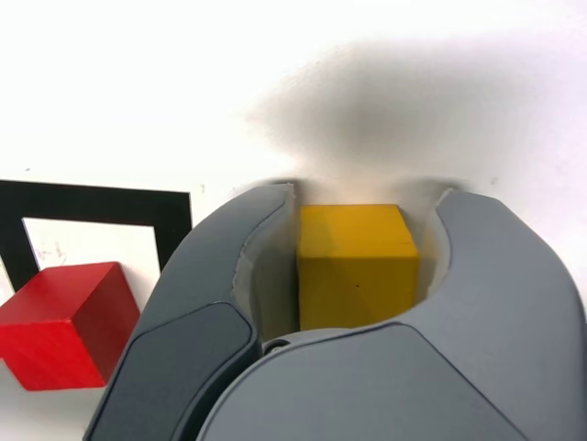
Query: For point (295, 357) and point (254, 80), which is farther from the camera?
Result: point (254, 80)
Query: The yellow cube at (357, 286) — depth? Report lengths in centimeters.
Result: 12.3 cm
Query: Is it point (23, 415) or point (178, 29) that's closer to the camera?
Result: point (178, 29)
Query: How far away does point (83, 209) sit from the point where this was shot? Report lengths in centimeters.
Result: 15.9 cm
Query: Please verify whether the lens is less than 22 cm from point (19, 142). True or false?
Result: true
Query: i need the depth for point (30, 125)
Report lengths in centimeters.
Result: 14.2 cm
